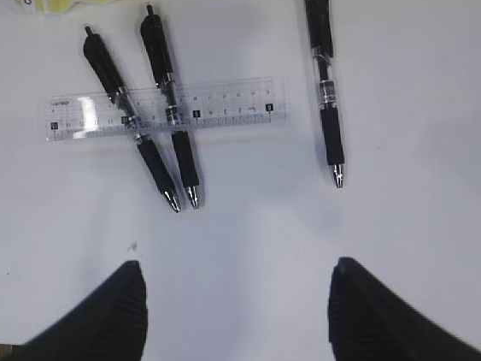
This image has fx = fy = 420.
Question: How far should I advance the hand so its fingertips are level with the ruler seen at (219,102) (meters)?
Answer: 0.188m more.

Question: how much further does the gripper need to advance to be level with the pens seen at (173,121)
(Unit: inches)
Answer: 7.2in along the approach axis.

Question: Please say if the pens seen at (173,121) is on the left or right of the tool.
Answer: Left, as far as I can tell.

